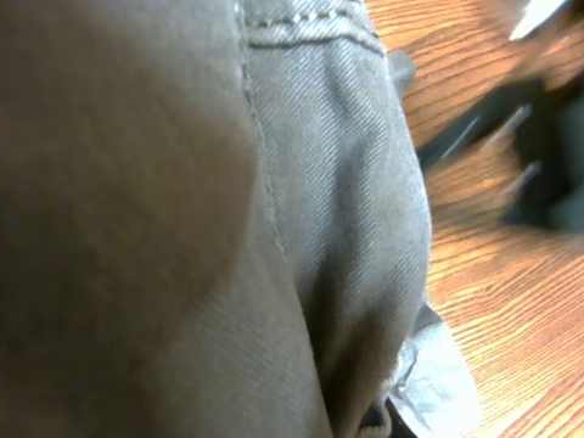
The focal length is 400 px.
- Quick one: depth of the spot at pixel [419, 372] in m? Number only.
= 0.191
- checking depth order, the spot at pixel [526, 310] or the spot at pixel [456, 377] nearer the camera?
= spot at pixel [456, 377]
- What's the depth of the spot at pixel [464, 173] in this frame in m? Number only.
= 0.282
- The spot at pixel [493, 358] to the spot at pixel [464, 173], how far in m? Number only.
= 0.135
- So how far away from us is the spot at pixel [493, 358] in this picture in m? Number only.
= 0.271
